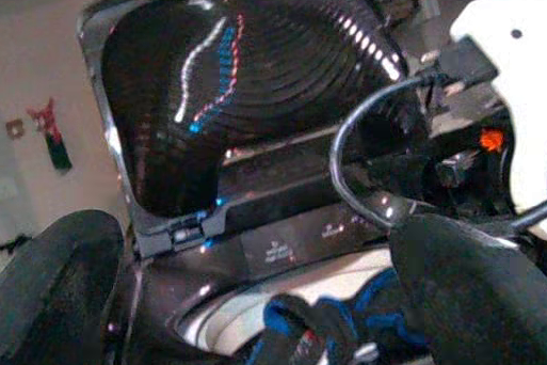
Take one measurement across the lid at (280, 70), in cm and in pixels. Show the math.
True span: about 42.9 cm
Opposite edges: (106, 139), (384, 29)
Span in the image = sqrt((384 - 106)^2 + (139 - 29)^2) = 299 px
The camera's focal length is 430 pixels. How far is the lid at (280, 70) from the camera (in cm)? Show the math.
Depth = focal length * true span / span in the image = 430 * 42.9 / 299 = 61.7 cm
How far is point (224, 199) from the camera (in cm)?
62.8
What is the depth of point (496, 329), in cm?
6.6
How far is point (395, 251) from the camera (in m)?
0.103
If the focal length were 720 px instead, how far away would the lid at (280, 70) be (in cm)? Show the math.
Depth = focal length * true span / span in the image = 720 * 42.9 / 299 = 103.3 cm
